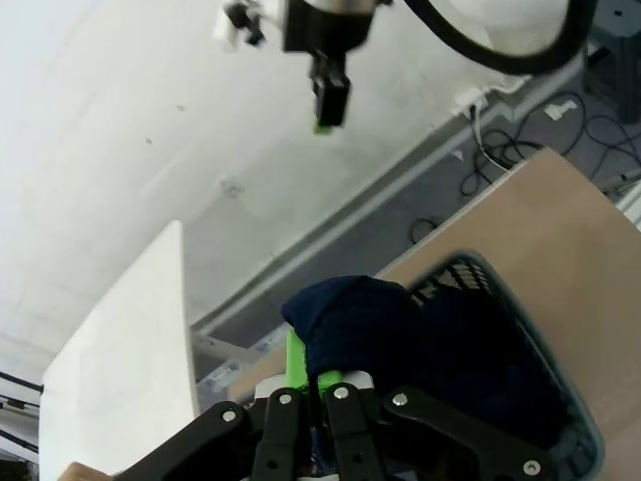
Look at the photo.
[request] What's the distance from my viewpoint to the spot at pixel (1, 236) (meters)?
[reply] 1.261m.
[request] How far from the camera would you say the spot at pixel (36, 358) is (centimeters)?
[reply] 192.0cm.
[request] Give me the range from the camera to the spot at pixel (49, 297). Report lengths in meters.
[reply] 1.597m.
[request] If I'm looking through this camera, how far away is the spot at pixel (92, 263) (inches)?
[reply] 60.7in.
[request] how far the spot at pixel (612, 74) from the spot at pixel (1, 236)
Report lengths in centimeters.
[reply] 277.7cm.
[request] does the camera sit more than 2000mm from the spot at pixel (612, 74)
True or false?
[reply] False.
